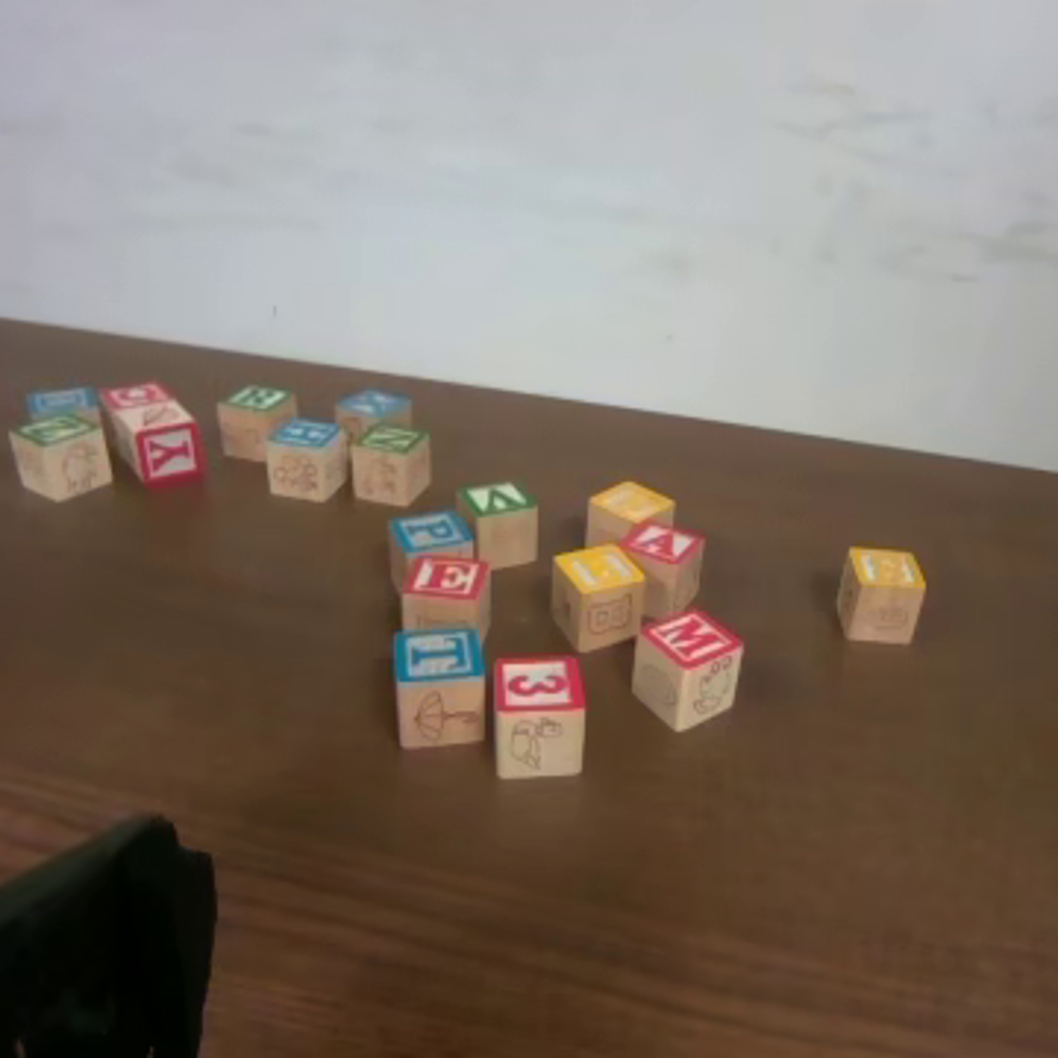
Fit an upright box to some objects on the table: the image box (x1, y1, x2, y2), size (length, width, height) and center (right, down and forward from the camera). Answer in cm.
- wooden alphabet block: [494, 658, 588, 779]; [3.2, 2.4, 3.0]; [0.3, 6.9, 34.4] cm

